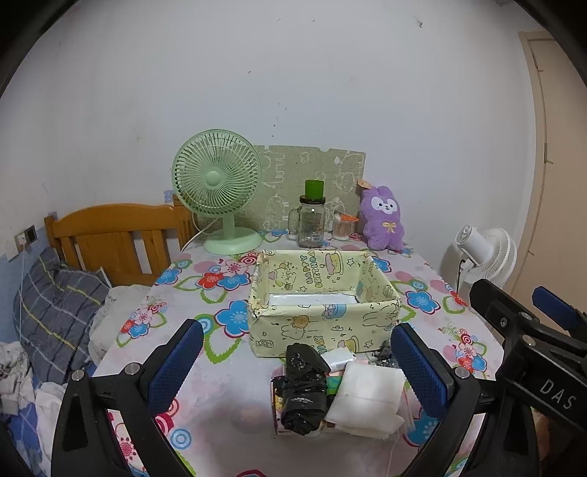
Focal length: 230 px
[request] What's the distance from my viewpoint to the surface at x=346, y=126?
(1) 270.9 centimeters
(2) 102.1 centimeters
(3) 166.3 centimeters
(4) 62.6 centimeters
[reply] 4
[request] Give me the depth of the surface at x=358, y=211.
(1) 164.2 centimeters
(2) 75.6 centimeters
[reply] 2
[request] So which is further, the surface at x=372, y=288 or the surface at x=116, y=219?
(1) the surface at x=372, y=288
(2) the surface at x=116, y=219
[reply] 2
